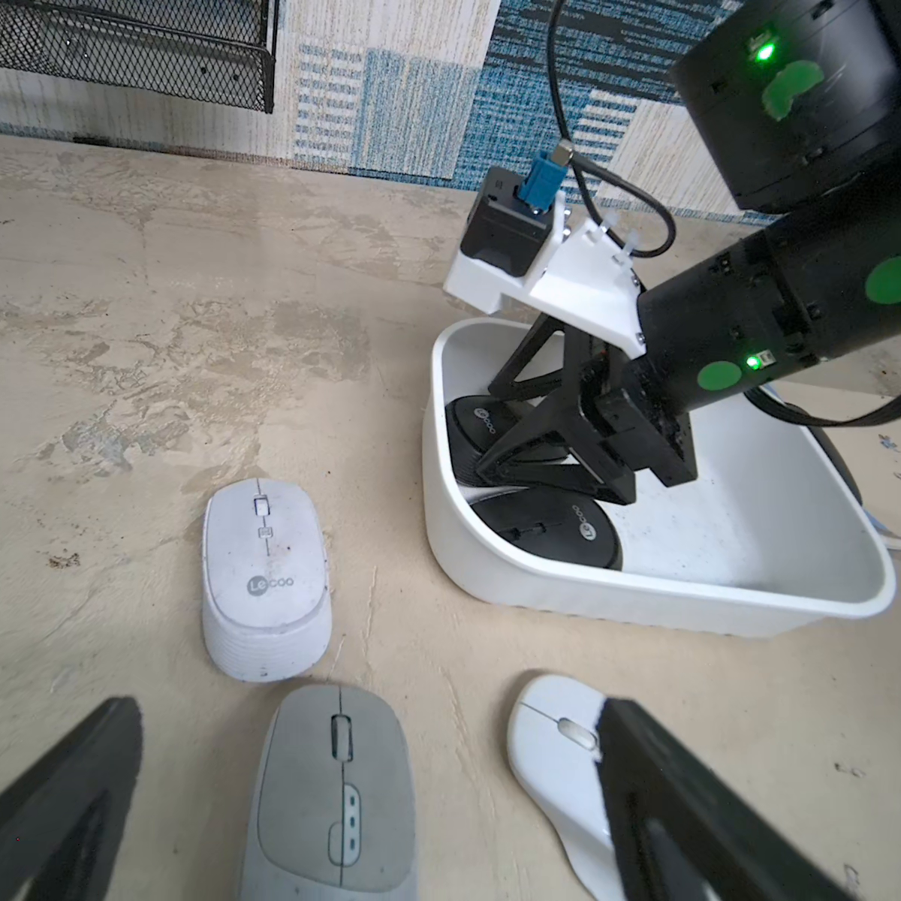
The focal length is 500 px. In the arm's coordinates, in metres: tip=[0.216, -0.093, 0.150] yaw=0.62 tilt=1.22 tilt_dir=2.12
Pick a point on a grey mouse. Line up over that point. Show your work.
Grey mouse: pixel (335, 809)
Where the gripper would land: (315, 814)
Error right in the picture ≈ 0.007 m
Error up in the picture ≈ 0.003 m
Picture right, in the arm's axes = (cos(yaw), sin(yaw)) = (cos(0.62), sin(0.62)) = (0.814, 0.581)
Picture up, in the arm's axes = (-sin(yaw), cos(yaw)) = (-0.581, 0.814)
Move = error right × picture right + error up × picture up = 0.007 × (0.814, 0.581) + 0.003 × (-0.581, 0.814) = (0.004, 0.007) m
Goal = tip + move = (0.216, -0.093) + (0.004, 0.007) = (0.220, -0.086) m
Distance to move = √(0.004² + 0.007²) = 0.008 m
Lined up before the move (within 0.02 m)? 0.008 < 0.02, so yes
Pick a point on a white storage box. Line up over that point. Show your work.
White storage box: pixel (755, 552)
Where the gripper would land: (315, 814)
Error right in the picture ≈ 0.271 m
Error up in the picture ≈ 0.138 m
Picture right, in the arm's axes = (cos(yaw), sin(yaw)) = (cos(0.62), sin(0.62)) = (0.814, 0.581)
Picture up, in the arm's axes = (-sin(yaw), cos(yaw)) = (-0.581, 0.814)
Move = error right × picture right + error up × picture up = 0.271 × (0.814, 0.581) + 0.138 × (-0.581, 0.814) = (0.140, 0.270) m
Goal = tip + move = (0.216, -0.093) + (0.140, 0.270) = (0.356, 0.177) m
Distance to move = √(0.140² + 0.270²) = 0.304 m
Lined up before the move (within 0.02 m)? 0.304 ≥ 0.02, so no
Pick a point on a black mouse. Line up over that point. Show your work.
Black mouse: pixel (555, 523)
Where the gripper would land: (315, 814)
Error right in the picture ≈ 0.116 m
Error up in the picture ≈ 0.120 m
Picture right, in the arm's axes = (cos(yaw), sin(yaw)) = (cos(0.62), sin(0.62)) = (0.814, 0.581)
Picture up, in the arm's axes = (-sin(yaw), cos(yaw)) = (-0.581, 0.814)
Move = error right × picture right + error up × picture up = 0.116 × (0.814, 0.581) + 0.120 × (-0.581, 0.814) = (0.025, 0.165) m
Goal = tip + move = (0.216, -0.093) + (0.025, 0.165) = (0.241, 0.072) m
Distance to move = √(0.025² + 0.165²) = 0.167 m
Lined up before the move (within 0.02 m)? 0.167 ≥ 0.02, so no
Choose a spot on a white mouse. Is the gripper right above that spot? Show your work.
White mouse: pixel (265, 558)
Where the gripper would land: (315, 814)
Error right in the picture ≈ -0.030 m
Error up in the picture ≈ 0.089 m
Picture right, in the arm's axes = (cos(yaw), sin(yaw)) = (cos(0.62), sin(0.62)) = (0.814, 0.581)
Picture up, in the arm's axes = (-sin(yaw), cos(yaw)) = (-0.581, 0.814)
Move = error right × picture right + error up × picture up = -0.030 × (0.814, 0.581) + 0.089 × (-0.581, 0.814) = (-0.076, 0.055) m
Goal = tip + move = (0.216, -0.093) + (-0.076, 0.055) = (0.140, -0.038) m
Distance to move = √((-0.076)² + 0.055²) = 0.094 m
Lined up (within 0.02 m)? 0.094 ≥ 0.02, so no
